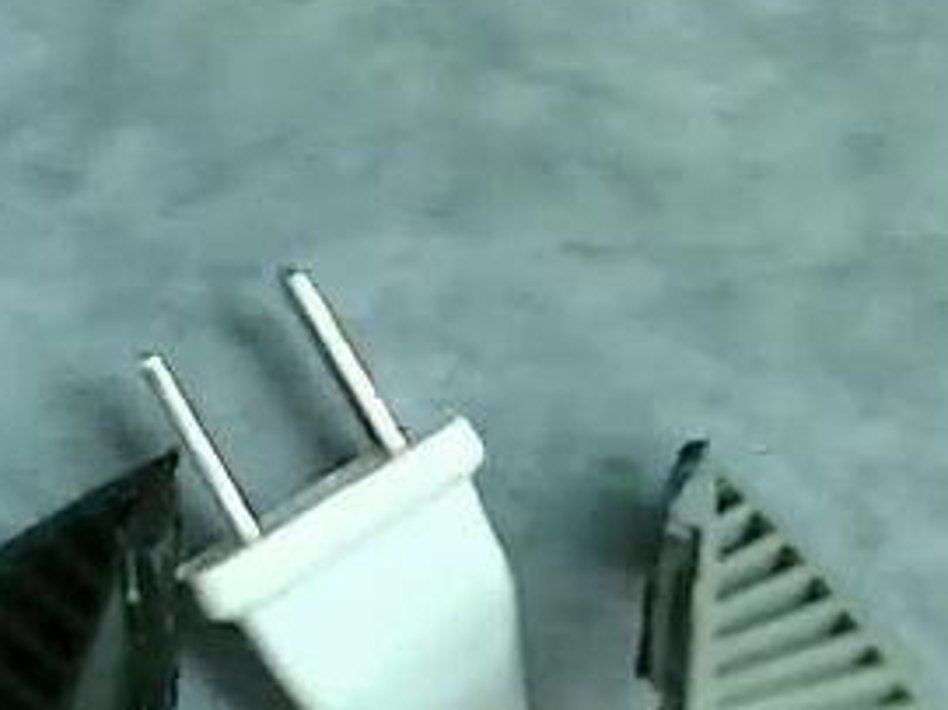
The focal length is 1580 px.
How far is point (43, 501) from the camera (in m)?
0.127
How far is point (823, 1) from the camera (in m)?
0.136
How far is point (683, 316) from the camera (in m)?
0.132
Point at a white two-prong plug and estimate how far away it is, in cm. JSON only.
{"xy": [379, 624], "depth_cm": 11.6}
